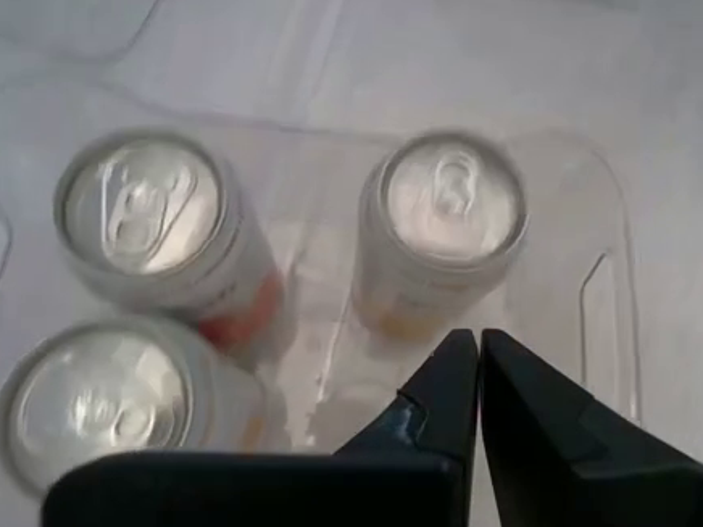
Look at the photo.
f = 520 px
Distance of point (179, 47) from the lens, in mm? That's 343 mm.
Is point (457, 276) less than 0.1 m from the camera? No
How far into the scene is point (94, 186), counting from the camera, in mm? The depth is 180 mm.
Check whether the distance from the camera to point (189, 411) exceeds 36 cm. No
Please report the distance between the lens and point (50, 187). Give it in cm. Somewhere near 31.2 cm.
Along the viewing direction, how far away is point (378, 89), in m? That's 0.339 m.
